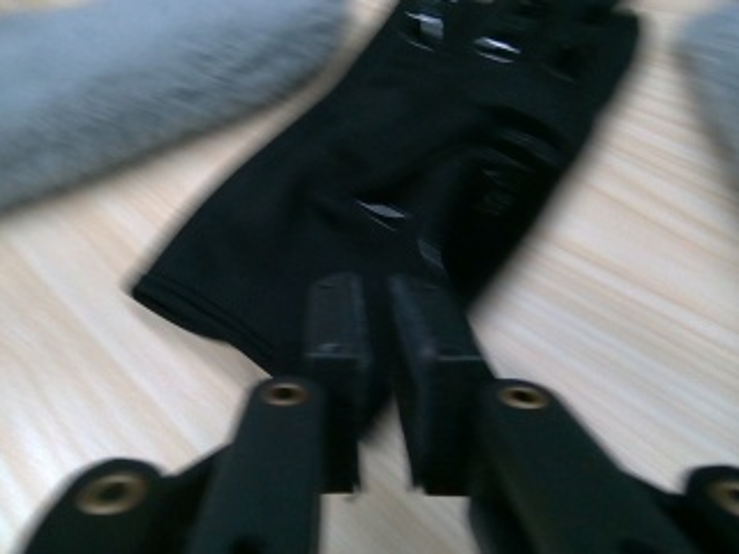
Where along the depth axis is the black glove at (x=412, y=174), counting from the camera, in millimeters? Digits only.
168
Camera-to-spot at pixel (x=172, y=285) range, in millimeters? Digits only.
148
Quick sanity check: the spot at pixel (x=112, y=33) more than 90mm out from the camera? Reply YES or NO.
YES
Would you say the spot at pixel (x=208, y=400) sits under 57mm away from the camera? Reply YES or NO.
NO
The spot at pixel (x=723, y=294) — depth, in millimeters? Digits only.
152
What's the 3D distance the spot at pixel (x=227, y=248) to the black glove at (x=412, y=174), in millimeters? Digits only.
65
The spot at pixel (x=483, y=432) — depth, in millimeters? Digits only.
66
Which is the more distant of the spot at pixel (x=439, y=483) and the spot at pixel (x=227, y=248)?
spot at pixel (x=227, y=248)
